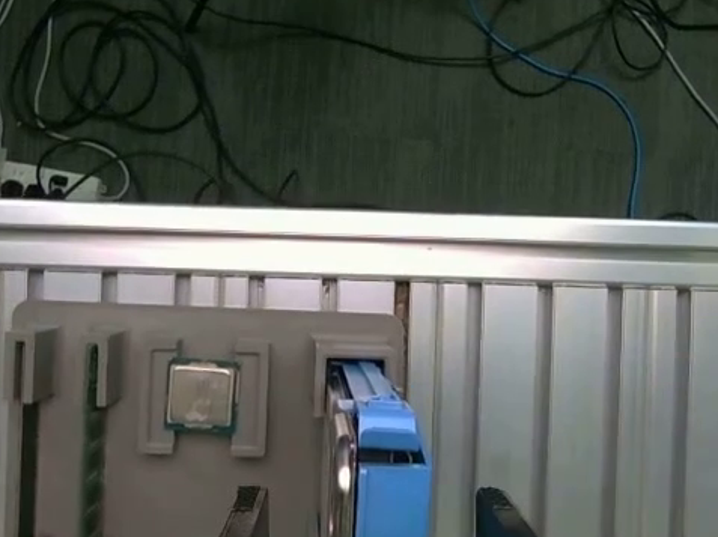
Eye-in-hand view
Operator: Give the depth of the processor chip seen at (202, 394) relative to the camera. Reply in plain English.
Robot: About 30.0 centimeters.
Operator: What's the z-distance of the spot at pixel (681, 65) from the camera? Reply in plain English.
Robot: The camera is 122.4 centimeters from the spot at pixel (681, 65).
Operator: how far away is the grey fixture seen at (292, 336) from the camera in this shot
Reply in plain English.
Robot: Estimated at 31.7 centimeters.
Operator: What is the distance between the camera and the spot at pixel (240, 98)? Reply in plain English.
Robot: It's about 116.7 centimeters away.
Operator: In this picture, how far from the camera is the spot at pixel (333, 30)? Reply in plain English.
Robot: About 118.1 centimeters from the camera.
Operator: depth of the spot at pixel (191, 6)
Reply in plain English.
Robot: Around 116.4 centimeters.
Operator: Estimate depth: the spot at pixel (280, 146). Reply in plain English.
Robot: About 117.0 centimeters.
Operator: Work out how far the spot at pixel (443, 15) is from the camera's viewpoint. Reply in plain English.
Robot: Somewhere near 119.6 centimeters.
